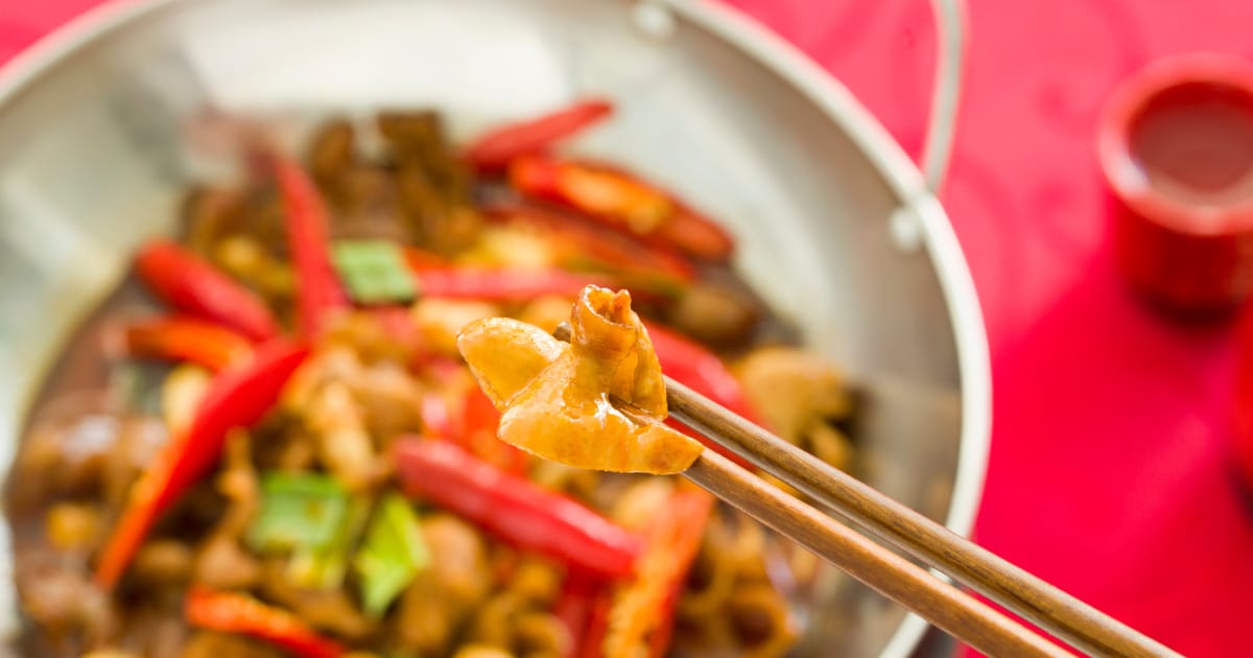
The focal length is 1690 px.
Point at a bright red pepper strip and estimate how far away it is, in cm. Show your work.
Pixel: (198, 449)
Edges: (95, 579), (286, 341)
Size in pixels = √((286 - 95)² + (579 - 341)²) = 305 px
Real size ≈ 7.6 cm
Depth = focal length × real size / size in pixels = 1690 × 7.6 / 305 = 42.1 cm
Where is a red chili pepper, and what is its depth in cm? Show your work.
Pixel: (515, 508)
Edges: (395, 452), (633, 563)
Size in pixels = √((633 - 395)² + (563 - 452)²) = 263 px
Real size ≈ 6.5 cm
Depth = focal length × real size / size in pixels = 1690 × 6.5 / 263 = 41.8 cm
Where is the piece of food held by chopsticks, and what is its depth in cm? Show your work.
Pixel: (581, 389)
Edges: (468, 326), (698, 453)
Size in pixels = √((698 - 468)² + (453 - 326)²) = 263 px
Real size ≈ 4.4 cm
Depth = focal length × real size / size in pixels = 1690 × 4.4 / 263 = 28.3 cm
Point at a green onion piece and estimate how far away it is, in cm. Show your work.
Pixel: (389, 554)
Edges: (374, 615), (403, 499)
Size in pixels = √((403 - 374)² + (615 - 499)²) = 120 px
Real size ≈ 2.9 cm
Depth = focal length × real size / size in pixels = 1690 × 2.9 / 120 = 40.8 cm
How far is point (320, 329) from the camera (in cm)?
44.9
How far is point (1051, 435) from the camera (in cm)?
44.3
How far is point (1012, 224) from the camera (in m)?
0.476
